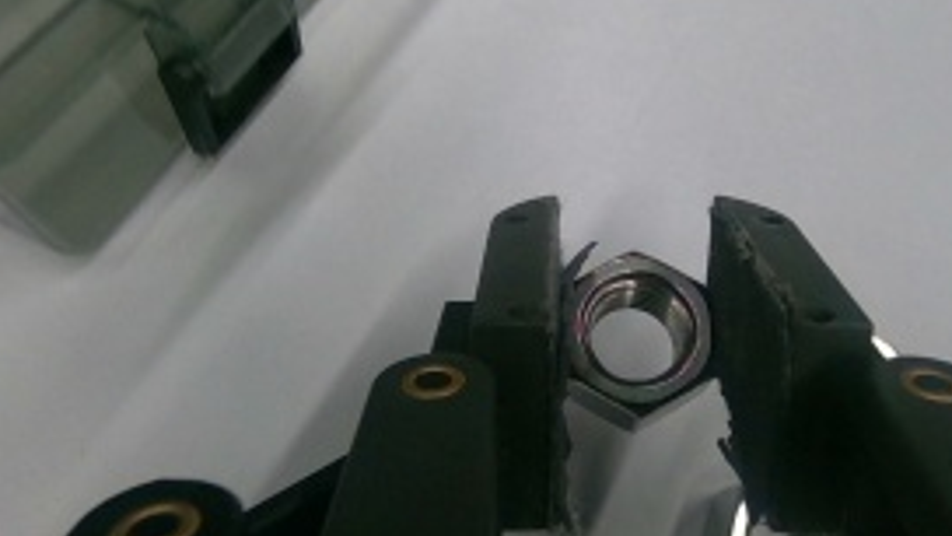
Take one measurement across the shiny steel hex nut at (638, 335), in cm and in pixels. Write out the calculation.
True size ≈ 2.1 cm
Endpoints: (638, 253), (638, 425)
Size in the image = 425 − 253 = 172 px
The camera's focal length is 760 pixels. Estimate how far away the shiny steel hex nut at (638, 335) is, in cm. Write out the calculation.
Depth = focal length × true size ÷ size in the image = 760 × 2.1 ÷ 172 = 9.3 cm
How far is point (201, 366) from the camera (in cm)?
11.9
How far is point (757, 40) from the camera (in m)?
0.17
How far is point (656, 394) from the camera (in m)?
0.09
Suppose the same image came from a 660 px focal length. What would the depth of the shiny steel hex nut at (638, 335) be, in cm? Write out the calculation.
Depth = focal length × true size ÷ size in the image = 660 × 2.1 ÷ 172 = 8.1 cm
